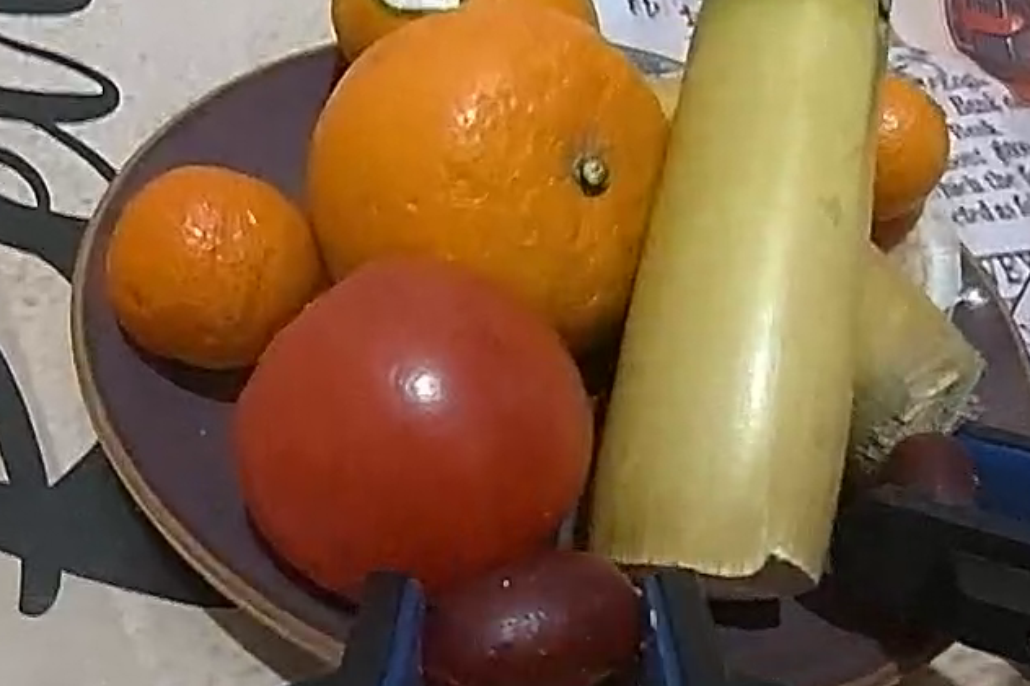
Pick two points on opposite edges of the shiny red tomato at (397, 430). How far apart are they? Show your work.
Actual size ≈ 4.9 cm
Opposite edges: (240, 487), (575, 366)
Size in pixels = √((575 − 240)² + (487 − 366)²) = 356 px
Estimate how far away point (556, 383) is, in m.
0.14
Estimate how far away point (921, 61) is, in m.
0.29
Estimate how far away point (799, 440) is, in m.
0.14
